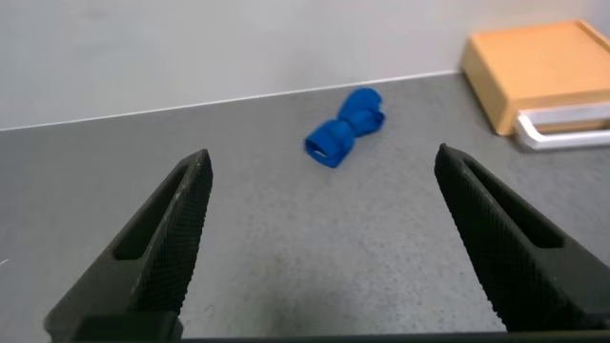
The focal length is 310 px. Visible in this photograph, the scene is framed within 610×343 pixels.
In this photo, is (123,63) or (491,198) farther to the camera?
(123,63)

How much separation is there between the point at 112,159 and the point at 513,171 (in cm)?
76.6

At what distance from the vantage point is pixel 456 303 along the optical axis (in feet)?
1.191

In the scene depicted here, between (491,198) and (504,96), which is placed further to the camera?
(504,96)

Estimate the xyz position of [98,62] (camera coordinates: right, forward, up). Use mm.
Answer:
(-451, 685, 243)

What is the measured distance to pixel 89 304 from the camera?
0.204 ft

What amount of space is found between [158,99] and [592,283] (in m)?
0.821

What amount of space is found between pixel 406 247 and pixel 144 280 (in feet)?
1.324

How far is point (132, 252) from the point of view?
0.075m

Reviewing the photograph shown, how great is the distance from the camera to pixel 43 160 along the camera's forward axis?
72.4 cm

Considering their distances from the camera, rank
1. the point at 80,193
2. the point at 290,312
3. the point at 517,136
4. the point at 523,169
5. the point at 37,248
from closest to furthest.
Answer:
the point at 290,312 < the point at 523,169 < the point at 517,136 < the point at 37,248 < the point at 80,193

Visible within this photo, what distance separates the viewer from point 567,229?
39.4cm

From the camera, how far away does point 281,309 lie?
0.397 metres

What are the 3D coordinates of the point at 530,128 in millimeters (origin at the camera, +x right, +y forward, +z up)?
(349, 460, 64)

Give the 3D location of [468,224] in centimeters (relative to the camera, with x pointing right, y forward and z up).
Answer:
(5.4, 9.7, -1.7)

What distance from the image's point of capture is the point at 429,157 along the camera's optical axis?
0.514 meters

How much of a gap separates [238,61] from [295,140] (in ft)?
0.739

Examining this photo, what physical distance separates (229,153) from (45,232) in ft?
1.205

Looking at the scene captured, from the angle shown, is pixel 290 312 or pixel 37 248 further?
pixel 37 248

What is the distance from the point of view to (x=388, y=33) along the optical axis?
0.603 m

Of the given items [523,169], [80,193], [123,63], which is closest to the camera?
[523,169]

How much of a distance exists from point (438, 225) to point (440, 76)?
36.6cm

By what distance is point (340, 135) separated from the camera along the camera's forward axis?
0.529 meters
